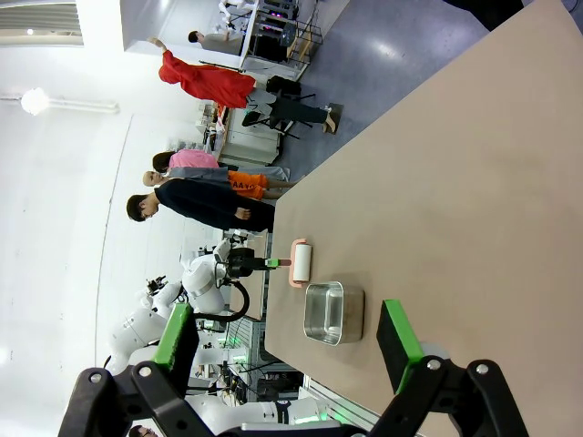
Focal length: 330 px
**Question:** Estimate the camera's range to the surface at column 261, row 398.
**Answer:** 2.03 m

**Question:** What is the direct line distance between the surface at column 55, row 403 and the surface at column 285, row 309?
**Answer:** 4.68 m

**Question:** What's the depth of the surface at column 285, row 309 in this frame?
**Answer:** 1.04 m

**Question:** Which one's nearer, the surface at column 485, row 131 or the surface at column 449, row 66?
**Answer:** the surface at column 485, row 131

